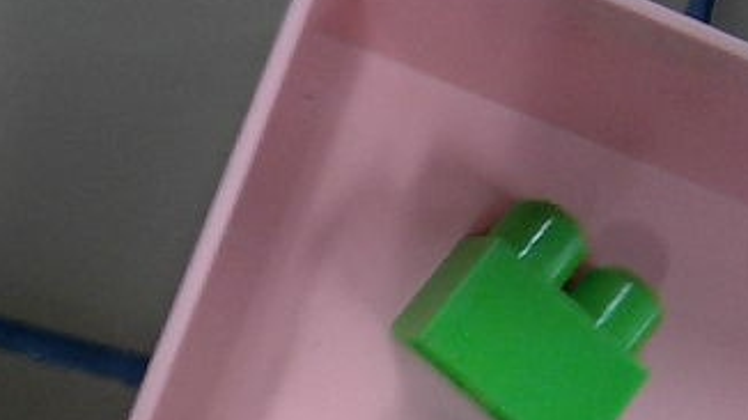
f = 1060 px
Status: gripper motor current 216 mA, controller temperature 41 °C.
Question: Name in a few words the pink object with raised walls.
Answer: A pink plastic tray

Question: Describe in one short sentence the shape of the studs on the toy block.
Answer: The studs are short cylinders with rounded ends.

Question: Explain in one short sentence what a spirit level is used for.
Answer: A spirit level is used to check whether a surface is horizontal or vertical.

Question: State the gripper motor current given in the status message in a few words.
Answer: 216 mA

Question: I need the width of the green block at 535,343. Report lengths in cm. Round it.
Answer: 6 centimeters

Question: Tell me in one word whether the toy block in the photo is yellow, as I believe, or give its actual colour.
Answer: Green

